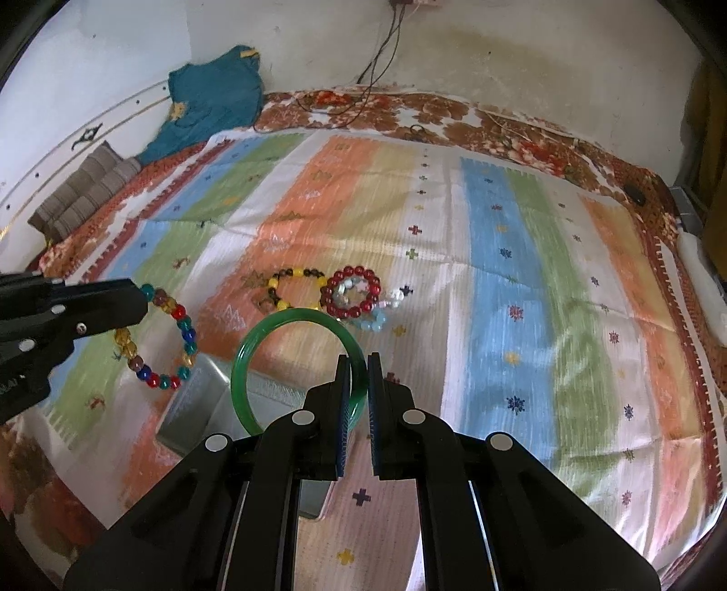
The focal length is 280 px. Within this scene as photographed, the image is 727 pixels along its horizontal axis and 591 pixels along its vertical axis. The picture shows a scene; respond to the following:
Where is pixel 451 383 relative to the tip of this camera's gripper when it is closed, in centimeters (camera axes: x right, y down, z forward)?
(8.5, 4.7, 12.4)

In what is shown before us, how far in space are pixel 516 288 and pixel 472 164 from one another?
379mm

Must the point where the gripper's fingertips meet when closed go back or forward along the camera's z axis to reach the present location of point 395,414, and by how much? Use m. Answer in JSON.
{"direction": "back", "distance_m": 0.048}

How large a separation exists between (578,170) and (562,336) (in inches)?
25.02

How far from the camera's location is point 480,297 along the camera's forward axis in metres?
0.318

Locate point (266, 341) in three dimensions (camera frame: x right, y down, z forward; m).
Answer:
(-0.104, 0.047, 0.288)

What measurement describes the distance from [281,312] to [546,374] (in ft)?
0.952

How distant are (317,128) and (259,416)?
2.349 feet

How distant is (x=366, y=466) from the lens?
0.677 feet

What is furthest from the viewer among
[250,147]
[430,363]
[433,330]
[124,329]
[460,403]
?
[250,147]

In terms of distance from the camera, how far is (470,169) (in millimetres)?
541

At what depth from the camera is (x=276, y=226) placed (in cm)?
40.3

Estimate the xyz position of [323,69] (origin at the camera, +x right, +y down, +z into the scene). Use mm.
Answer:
(-141, -826, 756)

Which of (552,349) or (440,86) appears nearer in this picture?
(552,349)

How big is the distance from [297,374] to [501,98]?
0.996 meters

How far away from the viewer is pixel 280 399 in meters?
0.226

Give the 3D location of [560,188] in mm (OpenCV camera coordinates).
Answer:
(494, -272, 534)

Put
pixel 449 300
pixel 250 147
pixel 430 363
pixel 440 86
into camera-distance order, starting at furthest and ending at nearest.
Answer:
pixel 440 86 → pixel 250 147 → pixel 449 300 → pixel 430 363

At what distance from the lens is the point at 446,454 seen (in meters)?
0.061

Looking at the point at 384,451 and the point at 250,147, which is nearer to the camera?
the point at 384,451

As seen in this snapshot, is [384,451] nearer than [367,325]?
Yes

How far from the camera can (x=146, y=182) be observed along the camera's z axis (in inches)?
21.29

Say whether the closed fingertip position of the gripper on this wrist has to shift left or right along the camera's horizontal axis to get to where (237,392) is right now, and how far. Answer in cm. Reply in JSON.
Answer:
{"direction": "left", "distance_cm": 6.3}

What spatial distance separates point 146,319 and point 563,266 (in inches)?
24.42

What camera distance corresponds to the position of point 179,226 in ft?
1.332

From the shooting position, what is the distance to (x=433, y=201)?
0.445 metres

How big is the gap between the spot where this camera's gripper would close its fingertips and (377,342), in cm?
16.1
